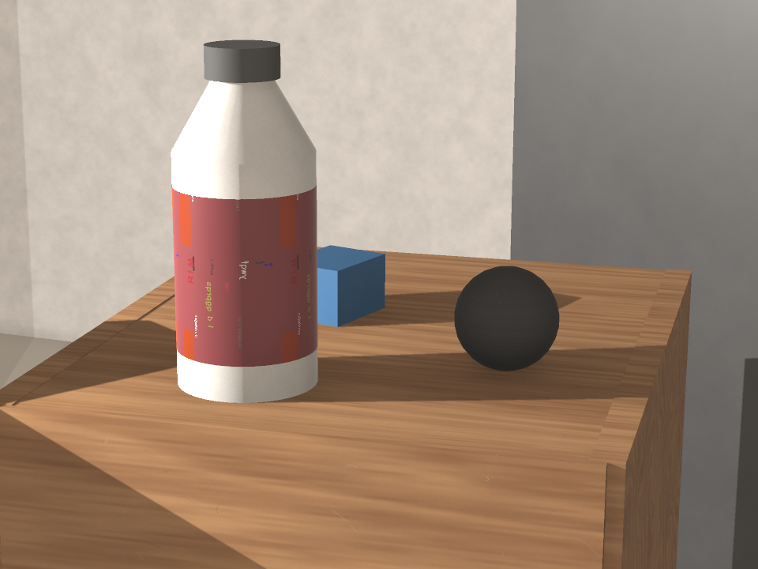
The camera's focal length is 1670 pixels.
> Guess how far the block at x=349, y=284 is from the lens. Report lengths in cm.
76.5
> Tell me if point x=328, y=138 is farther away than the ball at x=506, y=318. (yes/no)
Yes
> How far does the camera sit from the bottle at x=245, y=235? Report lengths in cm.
64.2
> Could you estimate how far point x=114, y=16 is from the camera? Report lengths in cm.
419.1
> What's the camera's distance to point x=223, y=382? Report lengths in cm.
65.8
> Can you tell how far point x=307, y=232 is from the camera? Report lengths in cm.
65.7
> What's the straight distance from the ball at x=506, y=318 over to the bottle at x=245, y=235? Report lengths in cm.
11.3
